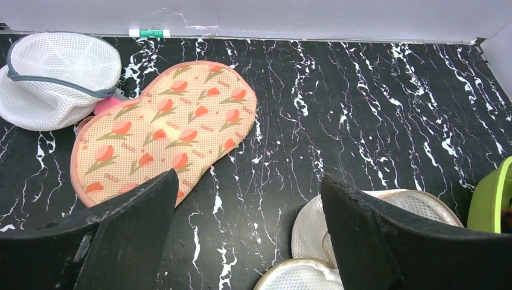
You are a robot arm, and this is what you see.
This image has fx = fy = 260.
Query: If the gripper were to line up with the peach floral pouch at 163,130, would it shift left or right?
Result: left
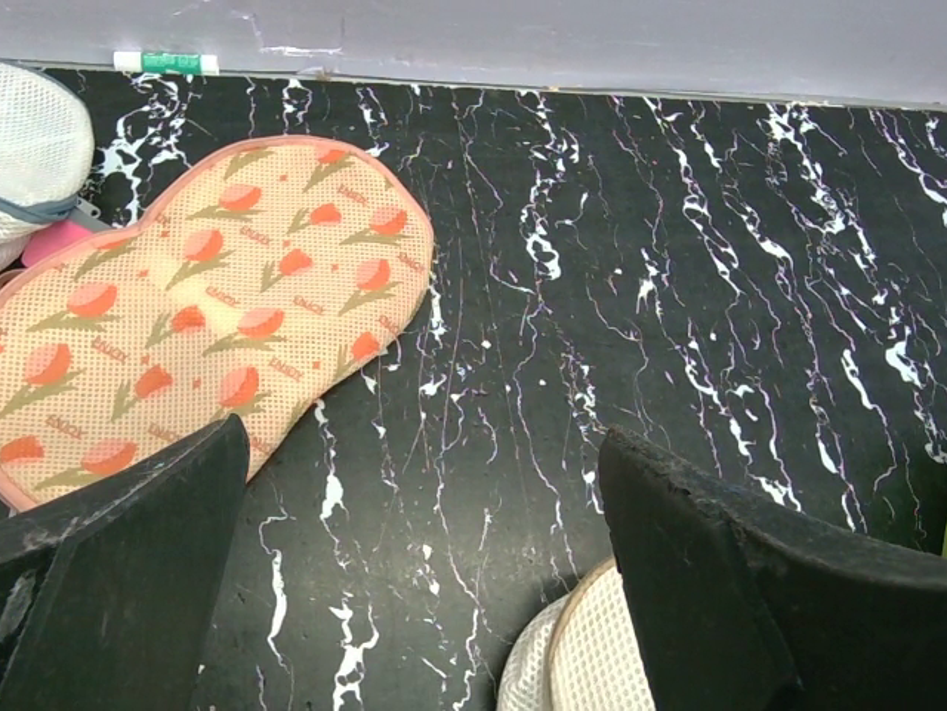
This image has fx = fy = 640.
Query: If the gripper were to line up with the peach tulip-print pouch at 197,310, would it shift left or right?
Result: left
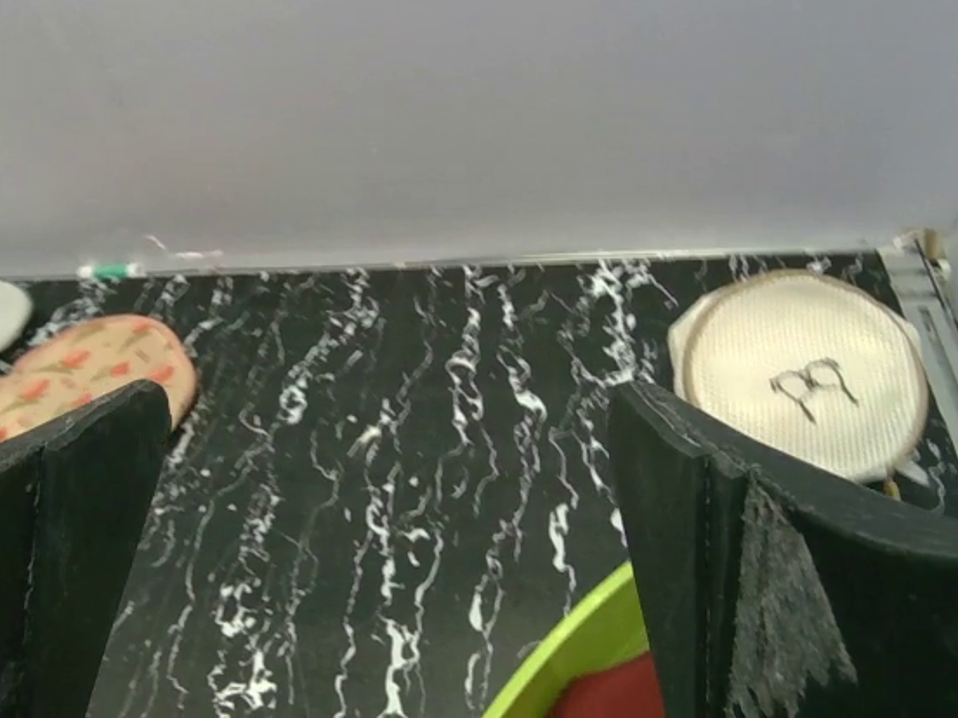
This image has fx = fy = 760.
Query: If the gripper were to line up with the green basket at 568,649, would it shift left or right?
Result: right
